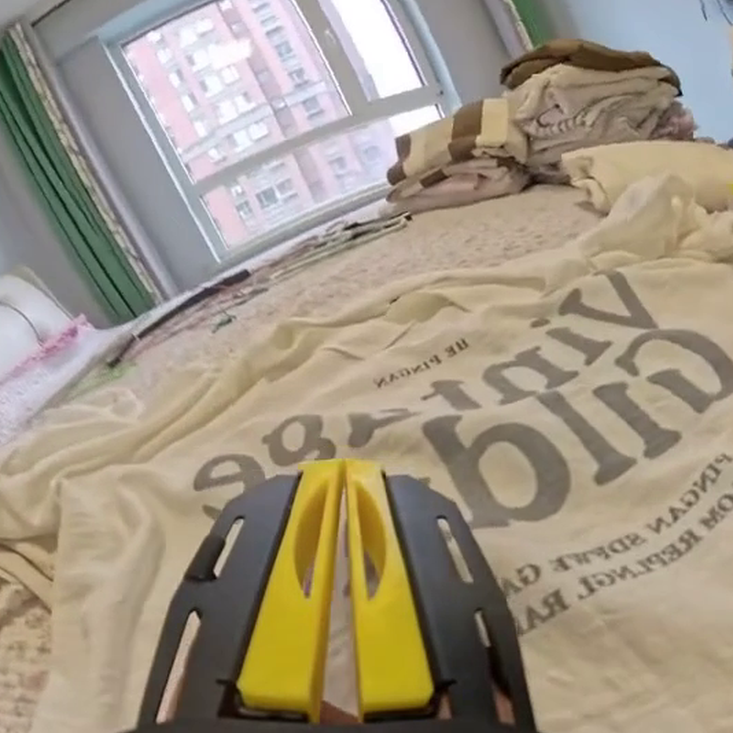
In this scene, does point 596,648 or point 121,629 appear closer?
point 596,648

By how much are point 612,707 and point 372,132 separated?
3.055 metres

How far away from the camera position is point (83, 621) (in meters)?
0.173

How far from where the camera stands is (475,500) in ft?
0.557

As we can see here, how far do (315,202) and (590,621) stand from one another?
2.892 meters

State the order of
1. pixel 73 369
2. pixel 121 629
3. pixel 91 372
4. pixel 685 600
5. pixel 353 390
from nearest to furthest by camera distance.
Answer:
pixel 685 600, pixel 121 629, pixel 353 390, pixel 91 372, pixel 73 369

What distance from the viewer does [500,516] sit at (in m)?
0.156

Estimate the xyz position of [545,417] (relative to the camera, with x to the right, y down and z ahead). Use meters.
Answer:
(0.100, 0.025, 0.203)

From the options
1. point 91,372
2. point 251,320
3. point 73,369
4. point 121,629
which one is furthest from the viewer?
point 73,369

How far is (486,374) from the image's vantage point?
0.862 feet

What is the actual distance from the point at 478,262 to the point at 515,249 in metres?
0.059

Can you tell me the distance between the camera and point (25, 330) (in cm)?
133.3

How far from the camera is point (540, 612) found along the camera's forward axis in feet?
0.363

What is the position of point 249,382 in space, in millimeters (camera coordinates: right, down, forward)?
(-133, 15, 431)

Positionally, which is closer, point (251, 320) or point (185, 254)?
point (251, 320)

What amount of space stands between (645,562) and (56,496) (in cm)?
41.0

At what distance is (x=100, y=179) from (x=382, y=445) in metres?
2.689

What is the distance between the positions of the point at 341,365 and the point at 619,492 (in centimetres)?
26.5

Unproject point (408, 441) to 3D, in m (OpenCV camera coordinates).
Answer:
(0.024, 0.042, 0.221)

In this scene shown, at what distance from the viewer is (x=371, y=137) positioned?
257.5 cm

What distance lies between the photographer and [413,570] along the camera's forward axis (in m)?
0.076

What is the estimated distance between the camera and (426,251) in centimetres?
65.7

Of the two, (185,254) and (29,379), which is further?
(185,254)
